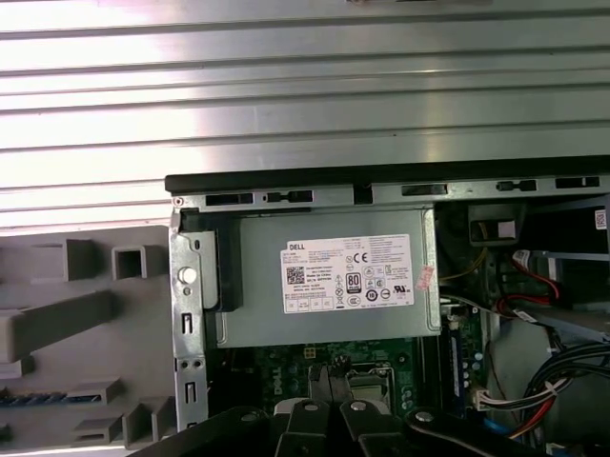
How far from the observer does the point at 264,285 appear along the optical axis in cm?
22.2

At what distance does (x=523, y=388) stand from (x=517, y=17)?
0.38m

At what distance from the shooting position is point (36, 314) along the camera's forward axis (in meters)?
0.26

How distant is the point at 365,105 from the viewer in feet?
1.27

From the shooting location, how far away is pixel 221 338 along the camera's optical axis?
8.71 inches

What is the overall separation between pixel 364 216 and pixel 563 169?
4.66 inches

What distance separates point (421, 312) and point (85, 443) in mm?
332

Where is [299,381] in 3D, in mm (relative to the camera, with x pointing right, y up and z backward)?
(-4, -140, -356)

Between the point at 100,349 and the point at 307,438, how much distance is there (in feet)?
1.16

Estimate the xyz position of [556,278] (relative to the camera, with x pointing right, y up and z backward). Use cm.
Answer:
(22.4, -4.0, -33.2)

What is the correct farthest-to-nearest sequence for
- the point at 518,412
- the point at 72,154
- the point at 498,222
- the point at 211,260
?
the point at 72,154
the point at 518,412
the point at 498,222
the point at 211,260

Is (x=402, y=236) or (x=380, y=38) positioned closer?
(x=402, y=236)

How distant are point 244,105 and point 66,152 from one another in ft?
0.61

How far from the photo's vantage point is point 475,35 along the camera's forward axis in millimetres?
391

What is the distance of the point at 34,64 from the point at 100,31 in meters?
0.07

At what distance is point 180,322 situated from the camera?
208 mm

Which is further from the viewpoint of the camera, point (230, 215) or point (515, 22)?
point (515, 22)

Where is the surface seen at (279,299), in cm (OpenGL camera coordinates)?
(-1.4, -3.9, -22.2)

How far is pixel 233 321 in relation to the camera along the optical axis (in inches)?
8.70

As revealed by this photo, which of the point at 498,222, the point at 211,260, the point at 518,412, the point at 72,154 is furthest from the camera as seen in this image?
the point at 72,154

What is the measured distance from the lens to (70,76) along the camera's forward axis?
383 mm

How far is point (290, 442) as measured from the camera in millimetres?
83

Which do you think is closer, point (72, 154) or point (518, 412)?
point (518, 412)
